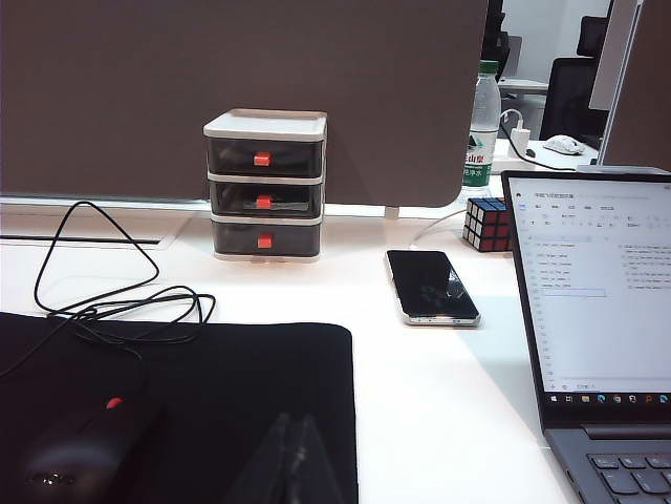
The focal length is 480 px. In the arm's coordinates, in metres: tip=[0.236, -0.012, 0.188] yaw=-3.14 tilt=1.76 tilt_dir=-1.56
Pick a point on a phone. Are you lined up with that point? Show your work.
Phone: at (432, 294)
Where the gripper would land, going straight down: below the picture
Offset right in the picture ≈ 0.101 m
Offset up in the picture ≈ 0.366 m
Picture right, in the arm's axes = (cos(yaw), sin(yaw)) = (cos(-3.14), sin(-3.14)) = (-1.000, -0.002)
Picture up, in the arm's axes = (-sin(yaw), cos(yaw)) = (0.002, -1.000)
Move = offset right × picture right + offset up × picture up = 0.101 × (-1.000, -0.002) + 0.366 × (0.002, -1.000) = (-0.100, -0.366) m
Target = tip + move = (0.236, -0.012) + (-0.100, -0.366) = (0.136, -0.378) m
Distance to move = √((-0.100)² + (-0.366)²) = 0.379 m
Lined up (within 0.02 m)? 0.379 ≥ 0.02, so no
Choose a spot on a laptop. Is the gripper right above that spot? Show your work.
Laptop: at (590, 231)
Where the gripper would land, going straight down: below the picture
Offset right in the picture ≈ 0.184 m
Offset up in the picture ≈ 0.255 m
Picture right, in the arm's axes = (cos(yaw), sin(yaw)) = (cos(-3.14), sin(-3.14)) = (-1.000, -0.002)
Picture up, in the arm's axes = (-sin(yaw), cos(yaw)) = (0.002, -1.000)
Move = offset right × picture right + offset up × picture up = 0.184 × (-1.000, -0.002) + 0.255 × (0.002, -1.000) = (-0.183, -0.255) m
Target = tip + move = (0.236, -0.012) + (-0.183, -0.255) = (0.053, -0.267) m
Distance to move = √((-0.183)² + (-0.255)²) = 0.314 m
Lined up (within 0.02 m)? 0.314 ≥ 0.02, so no
